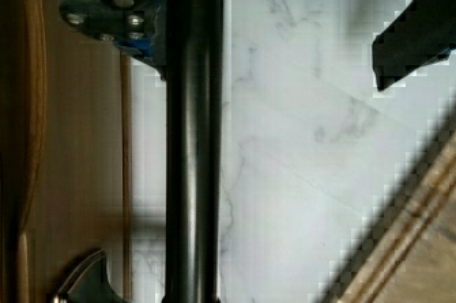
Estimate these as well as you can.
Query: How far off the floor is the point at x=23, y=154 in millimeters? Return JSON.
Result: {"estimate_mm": 109}
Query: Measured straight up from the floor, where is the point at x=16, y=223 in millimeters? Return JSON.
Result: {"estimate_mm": 114}
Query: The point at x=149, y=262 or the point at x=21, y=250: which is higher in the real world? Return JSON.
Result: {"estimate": "point at x=21, y=250"}
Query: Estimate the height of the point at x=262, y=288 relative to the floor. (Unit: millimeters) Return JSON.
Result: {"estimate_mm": 0}
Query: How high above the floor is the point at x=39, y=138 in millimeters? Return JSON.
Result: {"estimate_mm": 101}
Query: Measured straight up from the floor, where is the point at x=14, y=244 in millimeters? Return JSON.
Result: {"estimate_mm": 115}
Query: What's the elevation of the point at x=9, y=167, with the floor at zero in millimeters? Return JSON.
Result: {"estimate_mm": 117}
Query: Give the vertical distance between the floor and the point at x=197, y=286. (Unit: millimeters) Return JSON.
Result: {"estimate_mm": 82}
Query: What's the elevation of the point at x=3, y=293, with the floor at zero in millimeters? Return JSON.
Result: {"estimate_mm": 123}
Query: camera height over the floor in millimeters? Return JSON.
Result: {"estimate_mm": 232}
